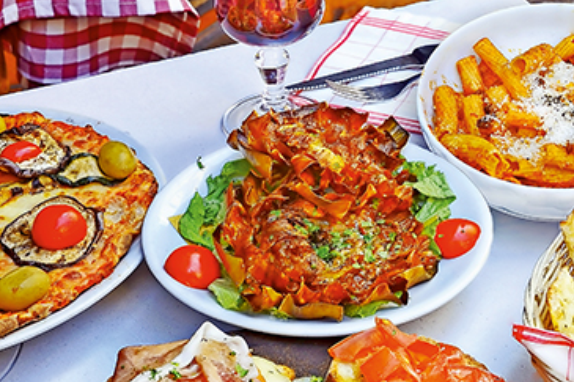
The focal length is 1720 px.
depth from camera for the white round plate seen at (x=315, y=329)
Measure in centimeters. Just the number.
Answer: 110.7
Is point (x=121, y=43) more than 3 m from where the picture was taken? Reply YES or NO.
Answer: NO
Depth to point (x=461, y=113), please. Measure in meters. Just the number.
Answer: 1.298
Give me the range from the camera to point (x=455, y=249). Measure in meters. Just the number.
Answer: 1.160
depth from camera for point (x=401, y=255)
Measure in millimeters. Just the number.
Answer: 1123
